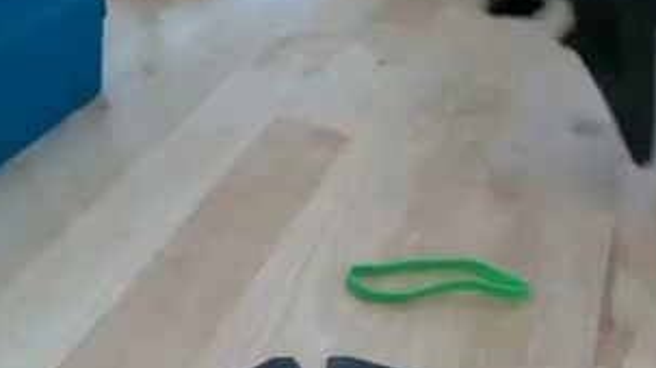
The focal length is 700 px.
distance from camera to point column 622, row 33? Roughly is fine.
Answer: ~34 cm
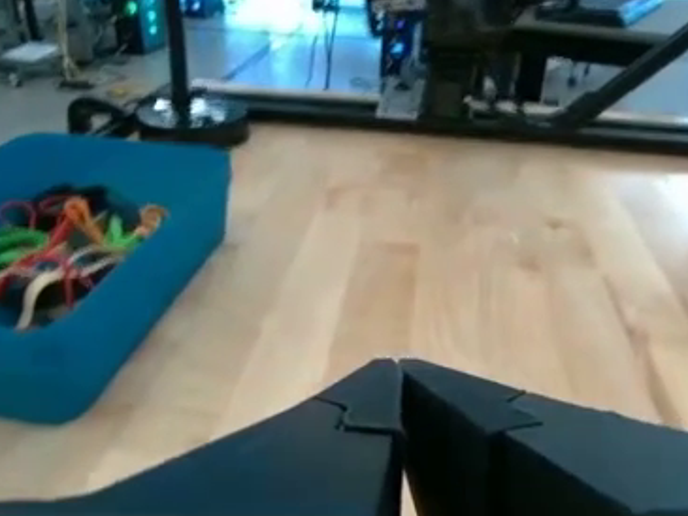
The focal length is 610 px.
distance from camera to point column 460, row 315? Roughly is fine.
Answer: ~41 cm
